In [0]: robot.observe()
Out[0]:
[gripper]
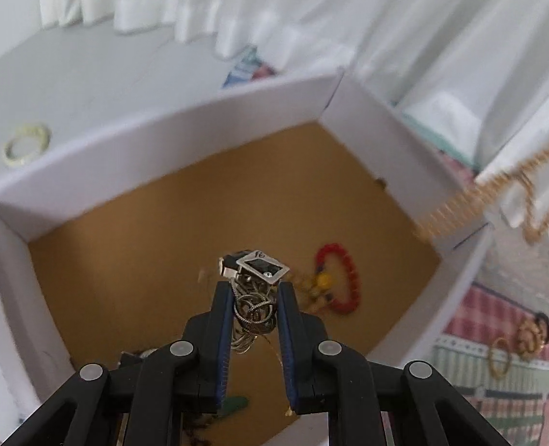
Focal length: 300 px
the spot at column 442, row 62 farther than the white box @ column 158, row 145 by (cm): 13.2
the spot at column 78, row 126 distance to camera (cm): 34.4
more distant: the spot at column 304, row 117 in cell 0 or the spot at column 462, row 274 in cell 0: spot at column 304, row 117 in cell 0
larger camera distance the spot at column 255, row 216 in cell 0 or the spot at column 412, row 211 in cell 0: spot at column 412, row 211 in cell 0
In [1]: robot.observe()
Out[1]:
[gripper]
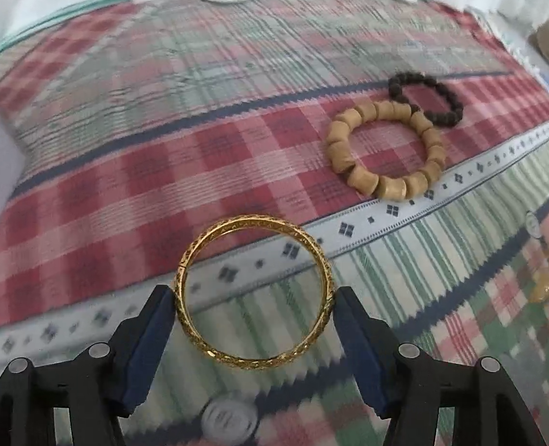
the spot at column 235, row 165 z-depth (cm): 16.7
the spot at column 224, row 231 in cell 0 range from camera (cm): 31.4
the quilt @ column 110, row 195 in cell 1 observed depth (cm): 15.1
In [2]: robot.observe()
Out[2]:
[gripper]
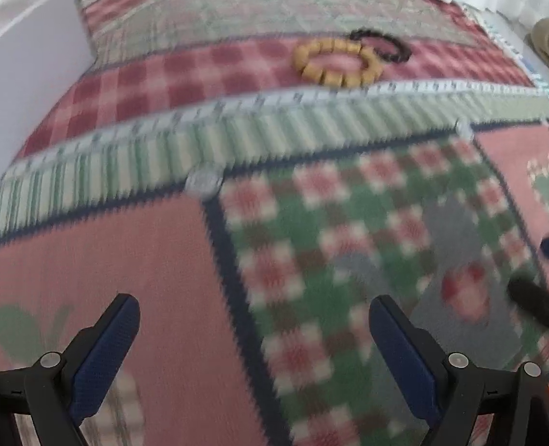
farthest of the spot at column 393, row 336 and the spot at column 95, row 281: spot at column 95, row 281
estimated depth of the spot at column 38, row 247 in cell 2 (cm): 15.3
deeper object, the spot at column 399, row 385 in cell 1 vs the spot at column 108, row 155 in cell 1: spot at column 108, row 155 in cell 1
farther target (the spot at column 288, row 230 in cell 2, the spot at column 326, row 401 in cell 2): spot at column 288, row 230 in cell 2
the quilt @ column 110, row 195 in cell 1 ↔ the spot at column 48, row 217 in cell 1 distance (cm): 4.5
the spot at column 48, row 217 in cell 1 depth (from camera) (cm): 14.0
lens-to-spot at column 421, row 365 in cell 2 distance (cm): 7.0
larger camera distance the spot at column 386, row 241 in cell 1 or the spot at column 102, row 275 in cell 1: spot at column 386, row 241 in cell 1
